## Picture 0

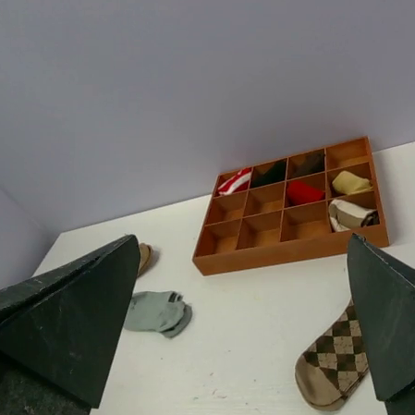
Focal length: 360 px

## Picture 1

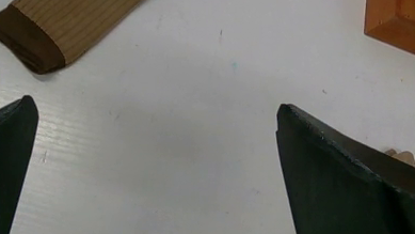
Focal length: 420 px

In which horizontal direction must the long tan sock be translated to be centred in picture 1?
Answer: right
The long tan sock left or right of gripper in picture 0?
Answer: right
